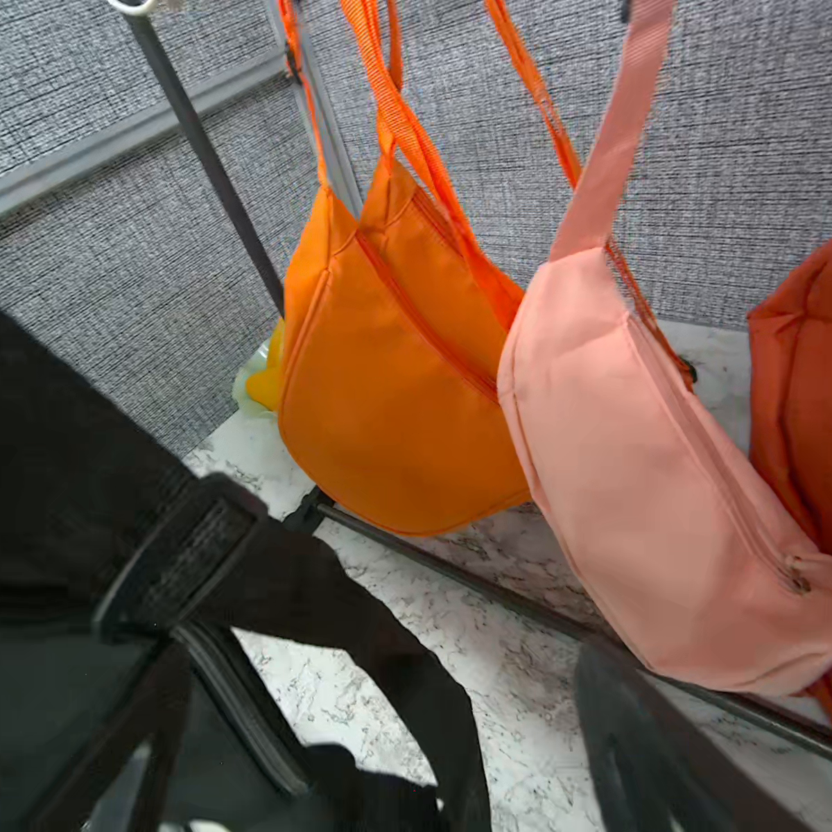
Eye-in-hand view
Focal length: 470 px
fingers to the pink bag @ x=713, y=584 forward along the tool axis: 146 millimeters
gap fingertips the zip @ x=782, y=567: 308 millimeters
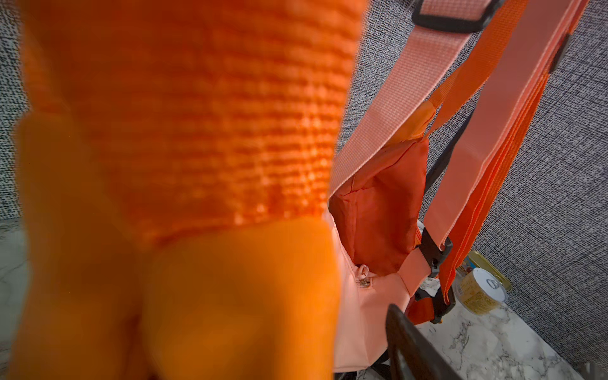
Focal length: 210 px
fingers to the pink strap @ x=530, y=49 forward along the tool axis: 116 millimeters
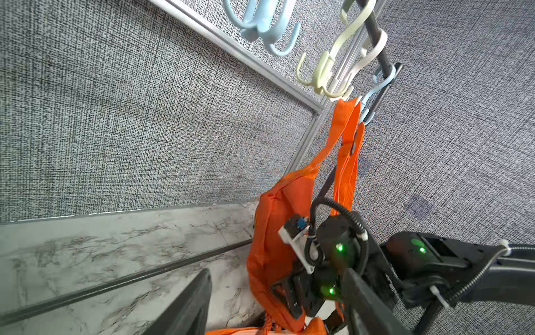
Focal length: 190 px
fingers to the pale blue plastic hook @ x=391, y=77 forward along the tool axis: 363 millimeters
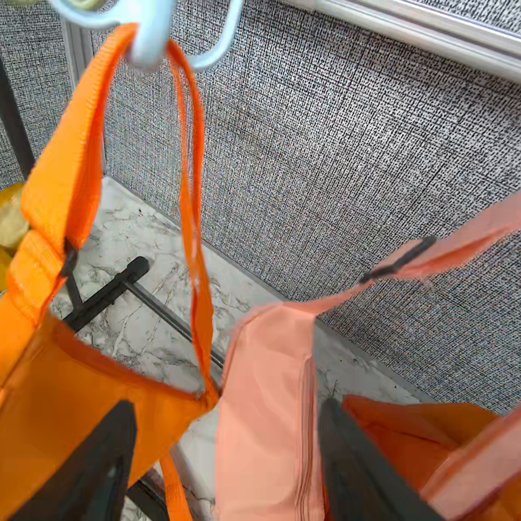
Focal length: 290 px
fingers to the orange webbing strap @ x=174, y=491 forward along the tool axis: 144 millimeters
